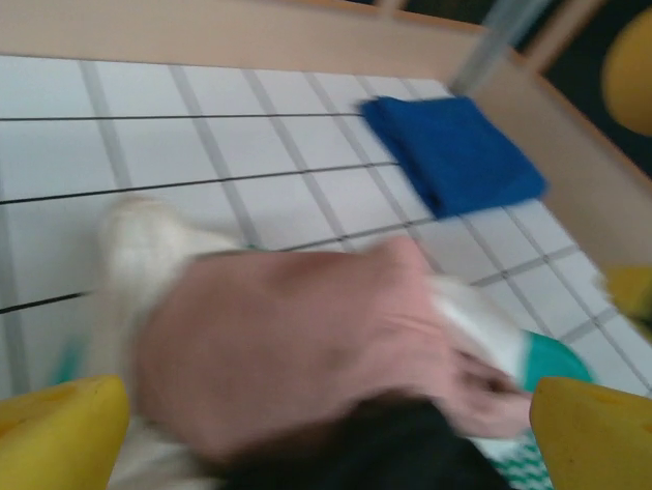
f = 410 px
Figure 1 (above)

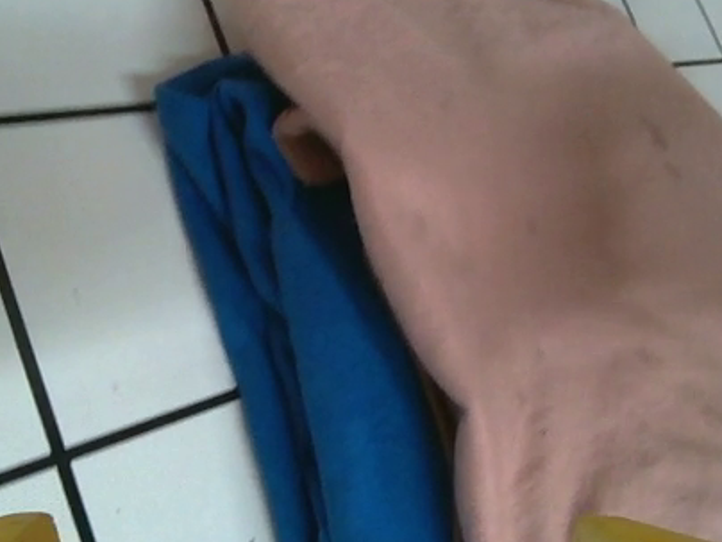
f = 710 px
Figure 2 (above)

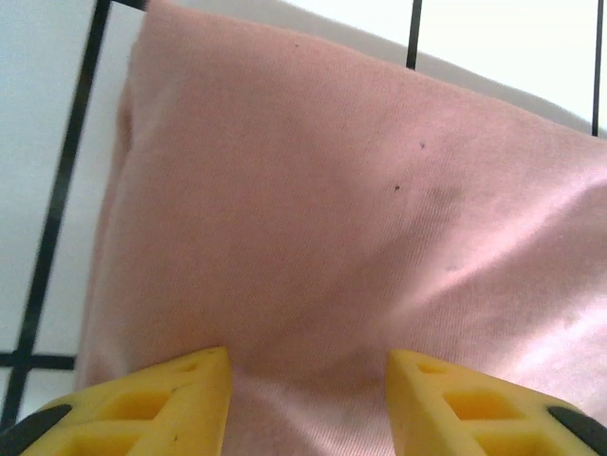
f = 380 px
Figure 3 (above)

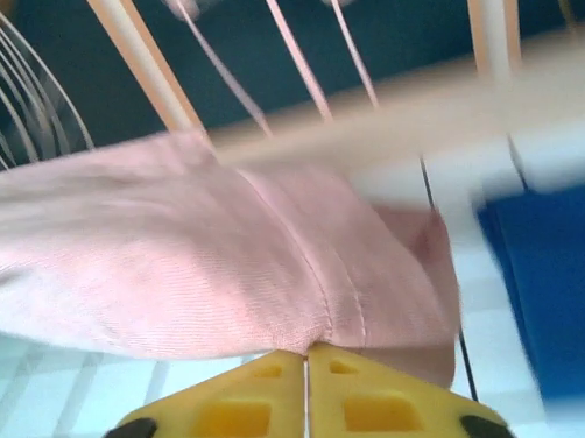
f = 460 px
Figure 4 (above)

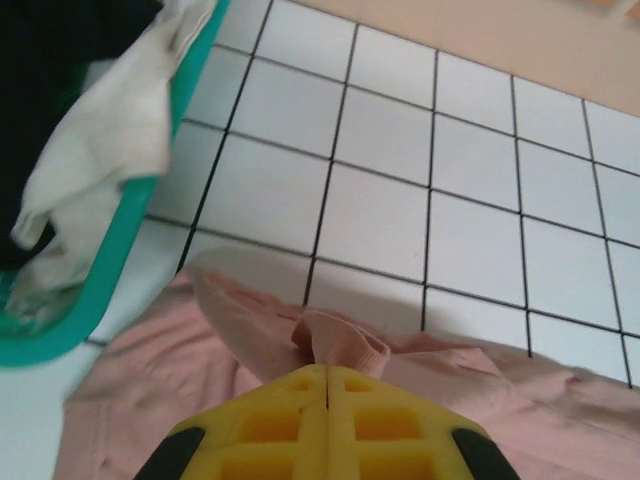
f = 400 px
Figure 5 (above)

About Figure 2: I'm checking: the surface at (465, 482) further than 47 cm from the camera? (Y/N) N
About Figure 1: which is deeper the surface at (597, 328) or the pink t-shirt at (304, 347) Looks like the surface at (597, 328).
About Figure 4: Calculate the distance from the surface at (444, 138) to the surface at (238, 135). Roughly 24.1 cm.
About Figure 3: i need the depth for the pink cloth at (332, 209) The depth is 10.6 cm.
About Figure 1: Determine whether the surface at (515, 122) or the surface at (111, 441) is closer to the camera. The surface at (111, 441) is nearer.
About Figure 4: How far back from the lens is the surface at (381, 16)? 43.7 cm, roughly.
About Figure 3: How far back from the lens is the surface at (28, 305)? About 9.3 cm.
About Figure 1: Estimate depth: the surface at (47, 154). Looks like 37.3 cm.
